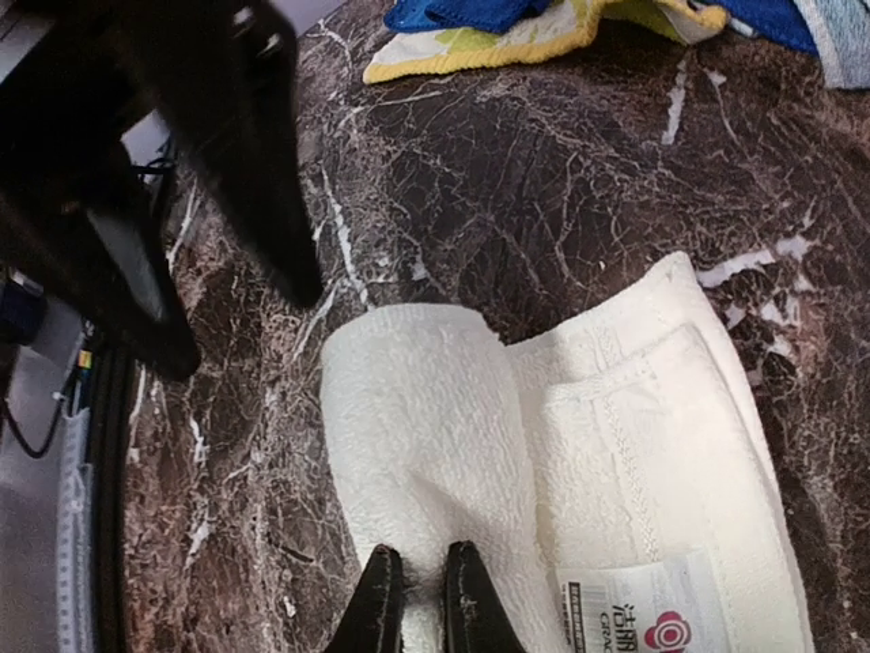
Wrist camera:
Quick one: the label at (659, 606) relative to the gripper fingertips, in mm, axes x right, y up, z backward?
Answer:
(53, -11, 11)
